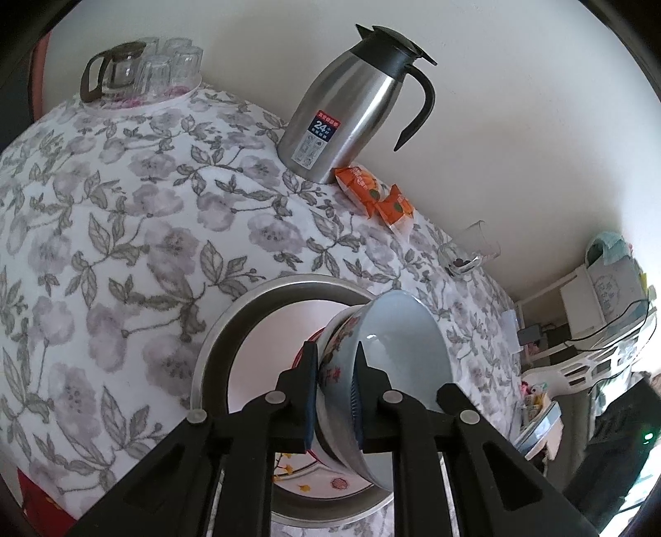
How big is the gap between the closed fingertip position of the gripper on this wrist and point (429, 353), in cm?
7.3

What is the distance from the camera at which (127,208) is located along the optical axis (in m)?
0.22

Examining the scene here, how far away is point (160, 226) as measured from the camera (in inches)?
9.20

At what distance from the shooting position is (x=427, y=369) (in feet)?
0.52

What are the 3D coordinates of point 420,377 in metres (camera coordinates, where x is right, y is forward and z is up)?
(0.063, 0.160, -0.065)

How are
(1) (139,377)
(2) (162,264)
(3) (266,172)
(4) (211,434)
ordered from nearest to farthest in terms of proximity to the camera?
(4) (211,434) → (1) (139,377) → (2) (162,264) → (3) (266,172)

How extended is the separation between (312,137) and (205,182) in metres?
0.16

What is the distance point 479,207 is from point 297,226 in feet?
1.47

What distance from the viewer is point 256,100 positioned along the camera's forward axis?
42.4 cm

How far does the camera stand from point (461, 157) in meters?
0.43

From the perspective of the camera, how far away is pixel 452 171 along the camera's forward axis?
0.47 m

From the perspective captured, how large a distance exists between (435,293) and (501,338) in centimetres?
27.6

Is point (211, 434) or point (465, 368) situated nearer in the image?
point (211, 434)

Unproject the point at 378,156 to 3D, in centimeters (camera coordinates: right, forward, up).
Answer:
(10.3, 48.5, 27.1)

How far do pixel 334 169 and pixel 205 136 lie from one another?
219mm

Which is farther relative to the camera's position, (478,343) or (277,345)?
(478,343)

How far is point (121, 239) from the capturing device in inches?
8.00

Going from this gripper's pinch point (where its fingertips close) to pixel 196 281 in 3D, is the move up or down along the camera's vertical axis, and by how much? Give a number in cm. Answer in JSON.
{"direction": "up", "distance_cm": 3.8}

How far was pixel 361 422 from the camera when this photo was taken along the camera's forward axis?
0.238 ft

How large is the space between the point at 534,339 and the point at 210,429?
26.85 inches

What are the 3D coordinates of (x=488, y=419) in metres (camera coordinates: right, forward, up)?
(0.309, 0.371, -0.262)

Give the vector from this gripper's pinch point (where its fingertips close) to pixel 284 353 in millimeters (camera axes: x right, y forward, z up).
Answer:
(-37, 70, -22)

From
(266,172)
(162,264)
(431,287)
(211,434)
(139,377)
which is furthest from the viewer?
(431,287)

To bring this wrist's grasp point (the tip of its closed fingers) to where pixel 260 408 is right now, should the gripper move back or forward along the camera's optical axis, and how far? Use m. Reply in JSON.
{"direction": "back", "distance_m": 0.057}

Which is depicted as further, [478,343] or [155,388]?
[478,343]

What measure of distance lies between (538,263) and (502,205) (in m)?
0.26

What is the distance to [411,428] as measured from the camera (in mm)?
62
